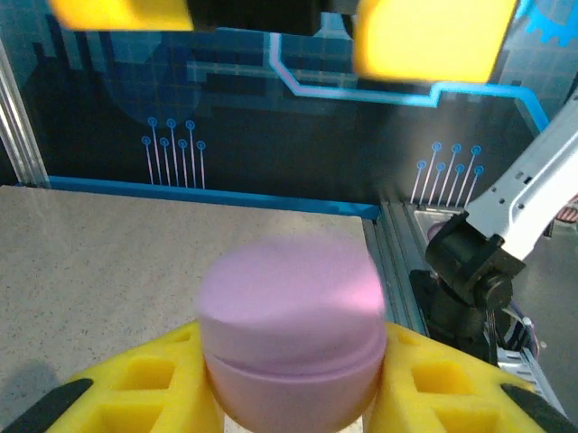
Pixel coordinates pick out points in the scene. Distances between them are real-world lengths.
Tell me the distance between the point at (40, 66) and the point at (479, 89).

77.0 centimeters

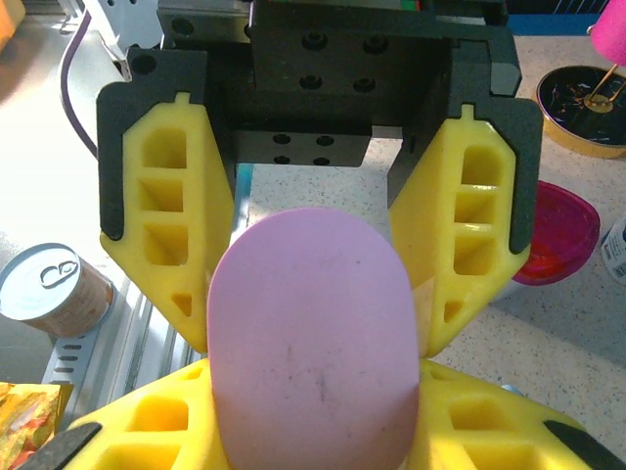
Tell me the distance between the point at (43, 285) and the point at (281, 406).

35.6 centimeters

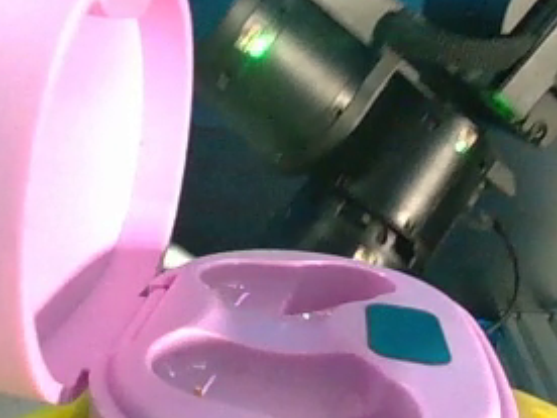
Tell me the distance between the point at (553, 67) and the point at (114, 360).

21.6 centimeters

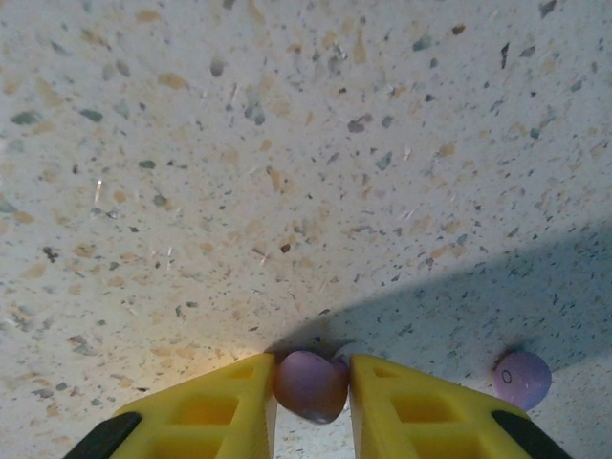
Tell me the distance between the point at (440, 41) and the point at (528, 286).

8.0 centimeters

